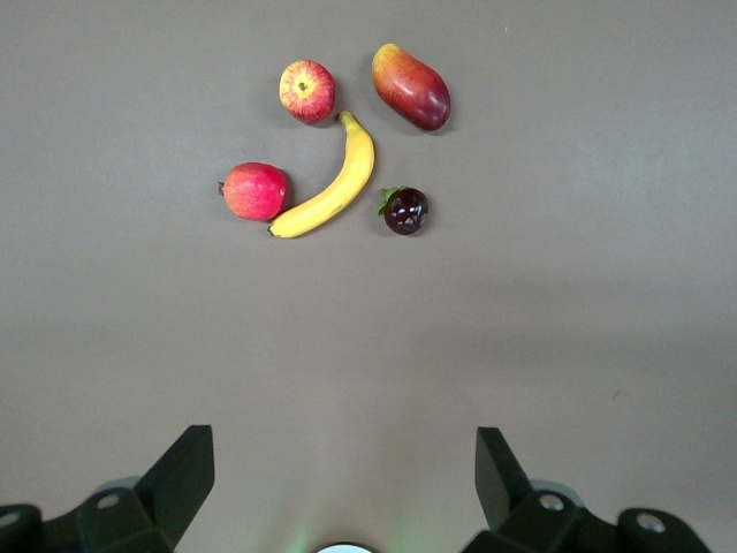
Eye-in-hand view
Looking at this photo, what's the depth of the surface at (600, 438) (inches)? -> Close to 25.7 inches.
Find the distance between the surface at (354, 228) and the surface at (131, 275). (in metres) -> It comes to 0.333 metres.
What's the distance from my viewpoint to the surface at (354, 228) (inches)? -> Roughly 24.5 inches from the viewpoint.
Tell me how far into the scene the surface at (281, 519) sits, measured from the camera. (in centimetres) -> I'd say 70.1 centimetres.
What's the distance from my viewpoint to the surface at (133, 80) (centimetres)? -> The surface at (133, 80) sits about 60.3 centimetres away.
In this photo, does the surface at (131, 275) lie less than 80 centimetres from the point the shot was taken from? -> yes
